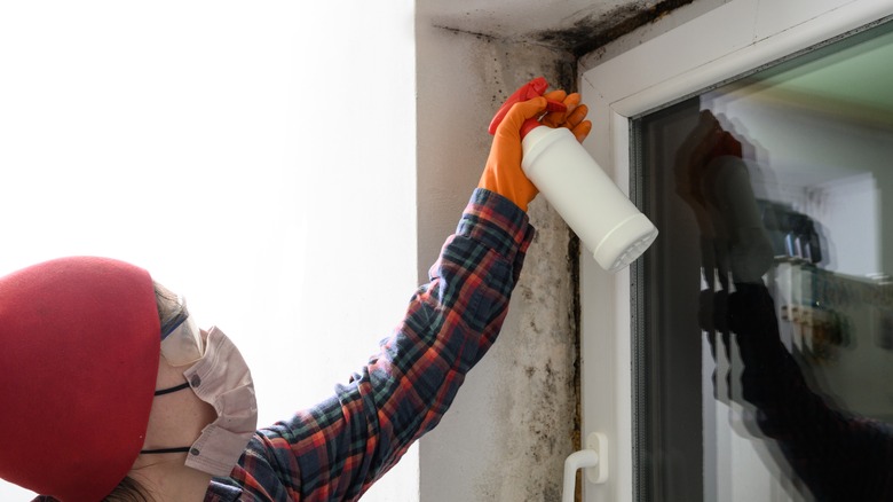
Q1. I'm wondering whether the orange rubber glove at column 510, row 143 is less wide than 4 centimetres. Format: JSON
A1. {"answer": false}

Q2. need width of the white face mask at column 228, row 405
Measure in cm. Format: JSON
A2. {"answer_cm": 15.6}

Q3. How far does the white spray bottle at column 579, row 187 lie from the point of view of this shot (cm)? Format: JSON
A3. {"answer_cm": 119.4}

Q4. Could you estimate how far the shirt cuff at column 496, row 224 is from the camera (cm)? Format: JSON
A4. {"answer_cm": 125.3}

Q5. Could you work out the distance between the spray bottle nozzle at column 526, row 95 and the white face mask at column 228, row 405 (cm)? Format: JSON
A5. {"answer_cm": 49.9}

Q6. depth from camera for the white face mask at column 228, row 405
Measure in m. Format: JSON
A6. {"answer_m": 1.197}

